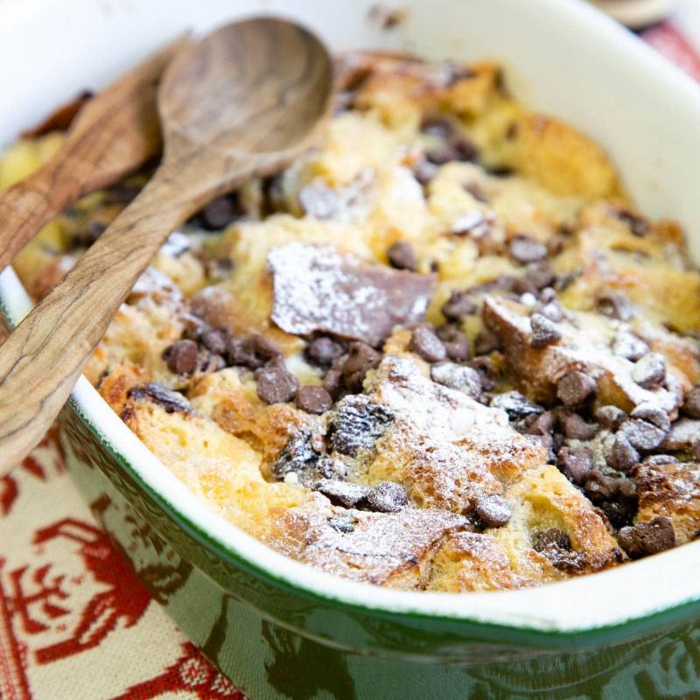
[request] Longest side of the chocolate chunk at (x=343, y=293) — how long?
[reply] 3.7 cm
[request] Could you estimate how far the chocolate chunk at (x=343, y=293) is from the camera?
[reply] 33.2 cm
